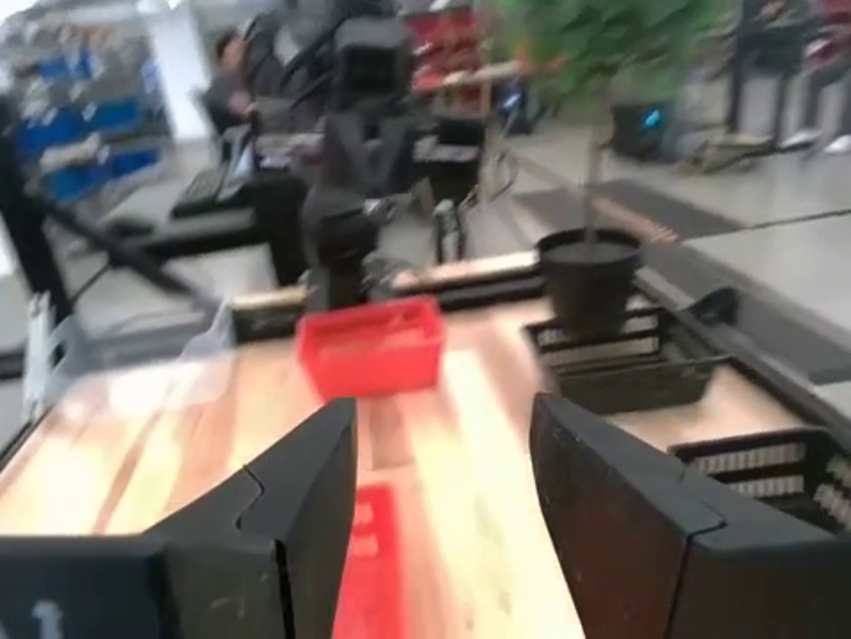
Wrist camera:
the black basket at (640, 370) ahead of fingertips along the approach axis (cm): 35.4
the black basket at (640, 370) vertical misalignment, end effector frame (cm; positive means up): -15.4
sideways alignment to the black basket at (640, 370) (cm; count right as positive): 20.7
